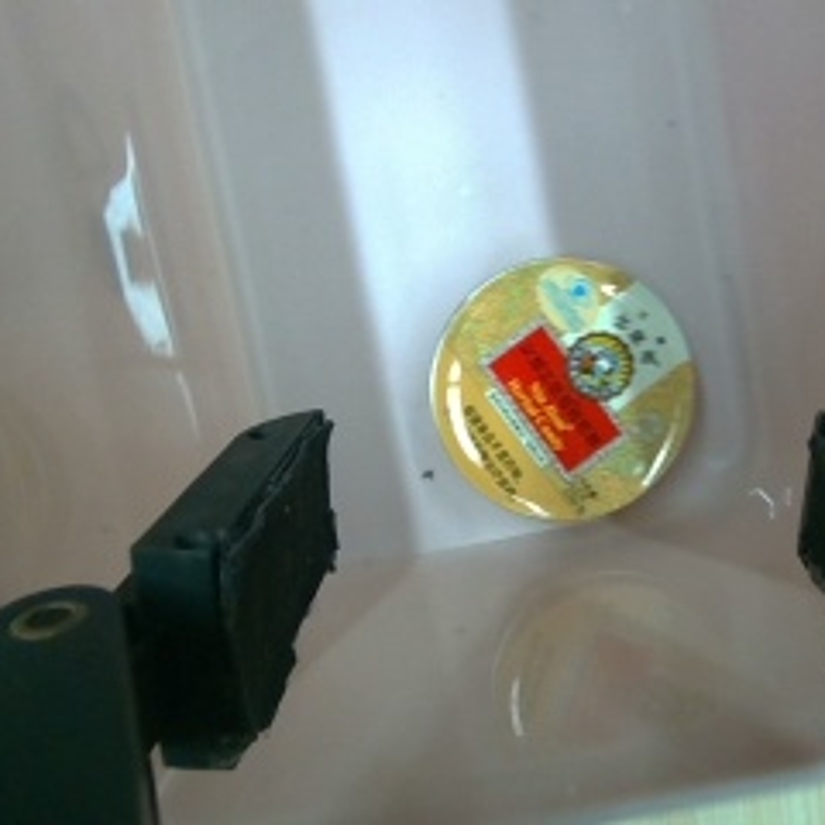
**Quick check: width of the tin? Tell me briefly.**
I'd put it at 7 centimetres.

**Quick one: depth of the tin? Tell me briefly.**
Its depth is about 20 centimetres.

